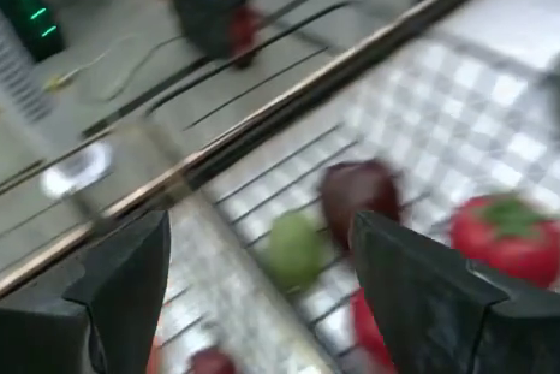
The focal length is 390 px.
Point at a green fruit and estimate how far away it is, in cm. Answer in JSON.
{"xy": [292, 247], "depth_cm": 28.9}
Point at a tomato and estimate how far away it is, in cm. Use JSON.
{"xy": [507, 239], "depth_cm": 24.4}
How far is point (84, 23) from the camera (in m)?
2.585
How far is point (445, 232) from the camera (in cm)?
31.9
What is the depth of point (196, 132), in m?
1.669
